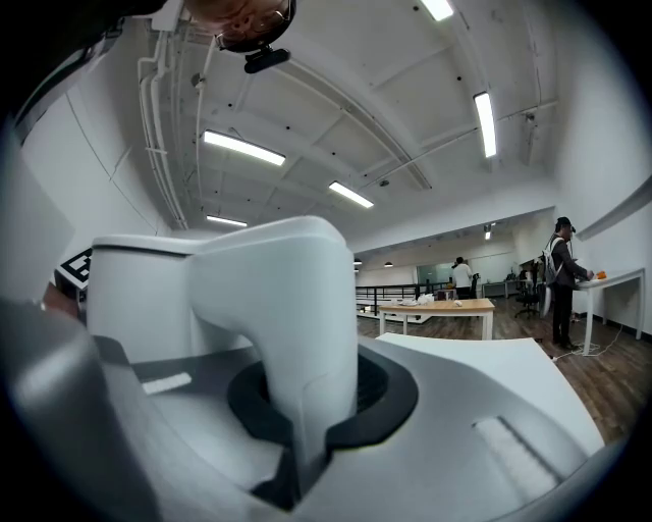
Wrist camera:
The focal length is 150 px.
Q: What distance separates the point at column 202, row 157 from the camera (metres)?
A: 2.280 m
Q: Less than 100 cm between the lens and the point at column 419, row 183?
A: No
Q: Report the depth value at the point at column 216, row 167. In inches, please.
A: 104.2 in
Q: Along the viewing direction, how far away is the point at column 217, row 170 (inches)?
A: 108.6 in
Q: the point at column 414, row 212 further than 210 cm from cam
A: Yes
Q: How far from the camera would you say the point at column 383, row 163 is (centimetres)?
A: 262.1 cm
